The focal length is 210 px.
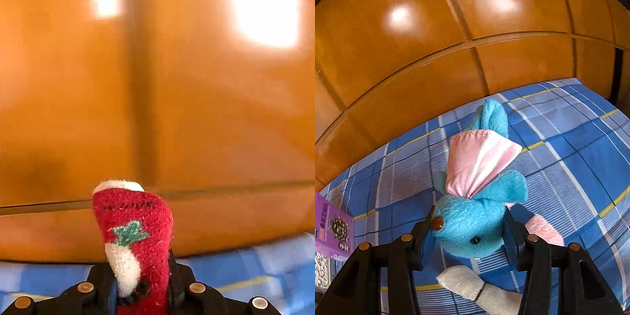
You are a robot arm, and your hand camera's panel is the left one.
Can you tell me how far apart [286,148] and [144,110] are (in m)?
0.211

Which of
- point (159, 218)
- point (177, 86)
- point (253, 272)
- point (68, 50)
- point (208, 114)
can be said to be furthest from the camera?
point (253, 272)

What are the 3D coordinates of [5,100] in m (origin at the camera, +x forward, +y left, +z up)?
(0.179, 0.164, 0.072)

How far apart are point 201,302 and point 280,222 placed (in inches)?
15.51

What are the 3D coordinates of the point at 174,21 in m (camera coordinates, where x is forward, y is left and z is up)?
(0.168, -0.019, 0.132)

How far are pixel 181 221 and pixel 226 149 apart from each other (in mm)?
140

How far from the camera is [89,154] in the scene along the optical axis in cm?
23.4

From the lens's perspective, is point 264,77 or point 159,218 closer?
point 159,218

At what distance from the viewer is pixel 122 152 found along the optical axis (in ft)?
0.782

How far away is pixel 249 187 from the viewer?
0.969 ft

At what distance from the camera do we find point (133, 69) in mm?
190

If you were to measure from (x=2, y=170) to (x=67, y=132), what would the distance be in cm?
11.6

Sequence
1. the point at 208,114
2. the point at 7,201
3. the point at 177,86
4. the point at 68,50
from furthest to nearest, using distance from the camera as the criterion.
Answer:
the point at 7,201 > the point at 208,114 > the point at 177,86 > the point at 68,50

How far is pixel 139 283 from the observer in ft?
0.250

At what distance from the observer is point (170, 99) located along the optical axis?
0.212 m

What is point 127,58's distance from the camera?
0.183 m

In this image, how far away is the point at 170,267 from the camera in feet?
0.281

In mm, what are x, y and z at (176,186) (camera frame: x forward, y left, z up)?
(277, -25, -38)

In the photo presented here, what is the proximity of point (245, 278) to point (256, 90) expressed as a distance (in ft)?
1.054

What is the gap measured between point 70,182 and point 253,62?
0.266m

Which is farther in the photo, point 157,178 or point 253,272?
point 253,272

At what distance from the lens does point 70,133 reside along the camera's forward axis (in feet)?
0.709

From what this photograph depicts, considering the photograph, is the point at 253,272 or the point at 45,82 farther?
the point at 253,272
